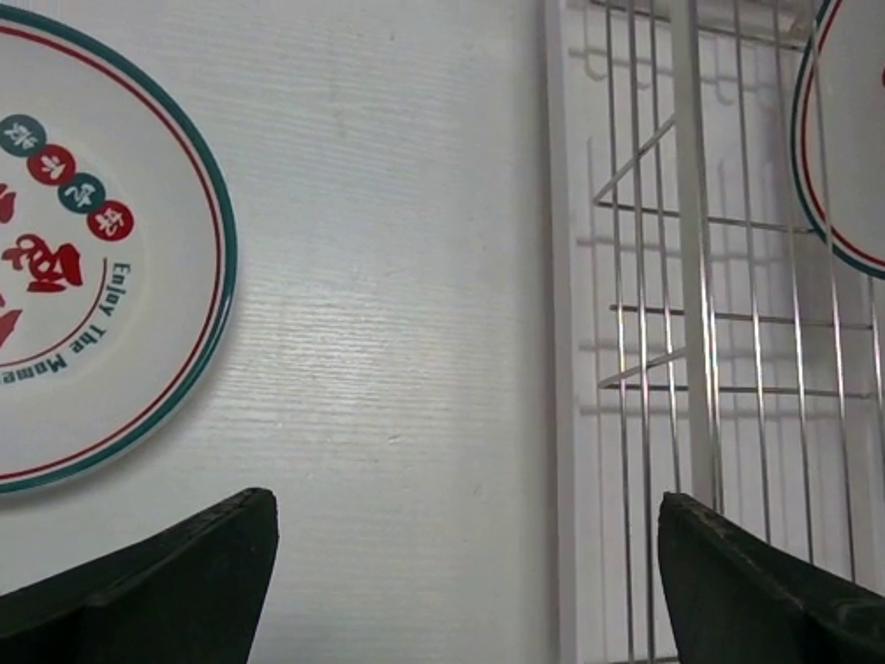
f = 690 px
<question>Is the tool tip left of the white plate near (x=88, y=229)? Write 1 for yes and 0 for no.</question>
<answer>0</answer>
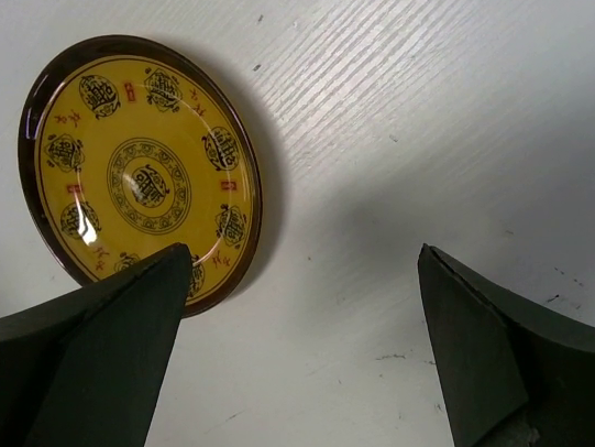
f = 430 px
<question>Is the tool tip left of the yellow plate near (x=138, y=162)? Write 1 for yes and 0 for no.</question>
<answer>0</answer>
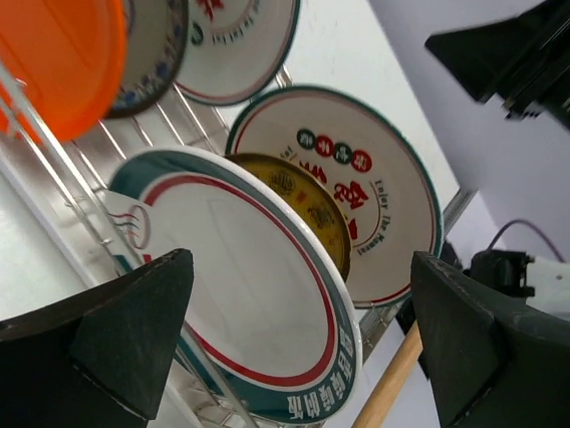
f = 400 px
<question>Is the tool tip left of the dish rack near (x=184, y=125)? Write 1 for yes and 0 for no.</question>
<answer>0</answer>
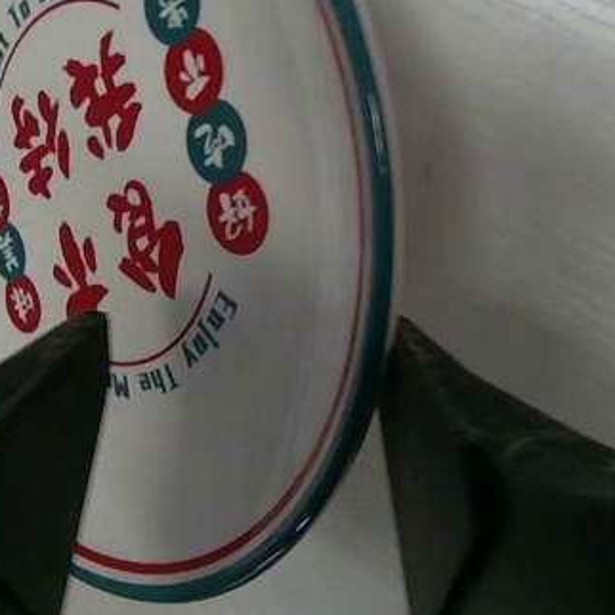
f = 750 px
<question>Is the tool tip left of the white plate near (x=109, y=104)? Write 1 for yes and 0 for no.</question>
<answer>0</answer>
